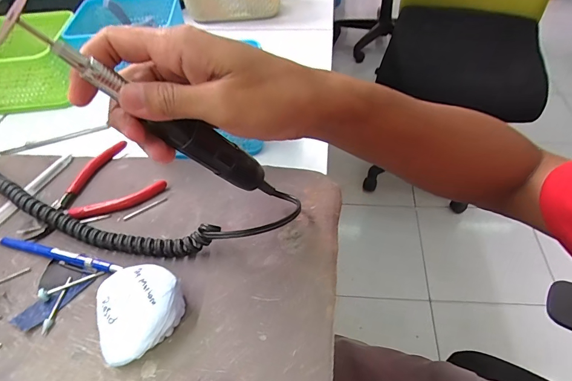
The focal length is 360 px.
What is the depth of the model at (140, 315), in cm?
25.6
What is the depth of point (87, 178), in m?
0.321
